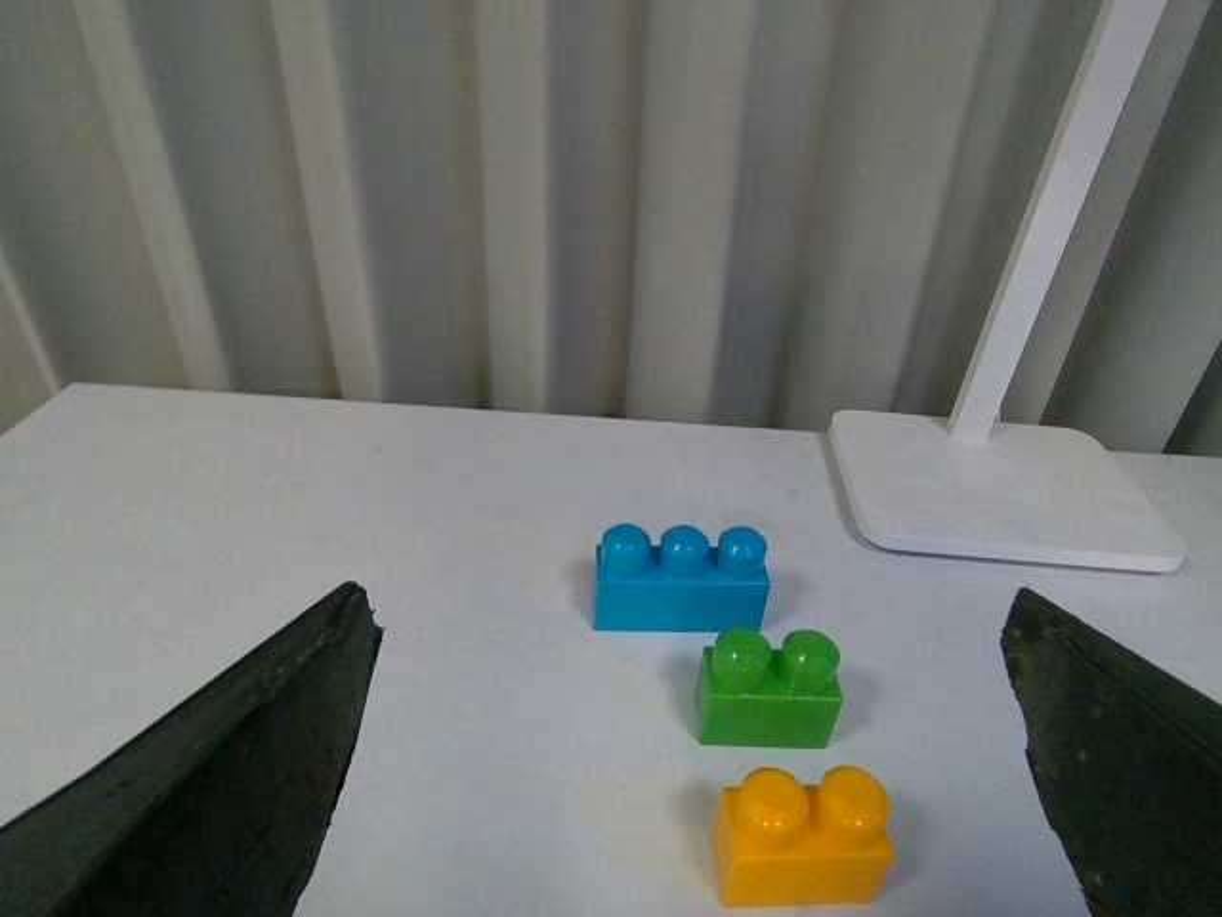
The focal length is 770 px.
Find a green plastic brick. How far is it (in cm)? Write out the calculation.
Location: (760, 696)
Edge pixels: (697, 686), (839, 690)
Span in pixels = √((839 - 697)² + (690 - 686)²) = 142 px
Physical span ≈ 6.6 cm
Depth = focal length · physical span / span in pixels = 770 · 6.6 / 142 = 35.8 cm
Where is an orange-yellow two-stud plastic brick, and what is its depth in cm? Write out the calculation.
Location: (791, 841)
Edge pixels: (714, 838), (886, 833)
Span in pixels = √((886 - 714)² + (838 - 833)²) = 172 px
Physical span ≈ 6.7 cm
Depth = focal length · physical span / span in pixels = 770 · 6.7 / 172 = 30.0 cm
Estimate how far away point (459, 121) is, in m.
0.58
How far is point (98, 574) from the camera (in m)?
0.46
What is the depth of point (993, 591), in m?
0.50
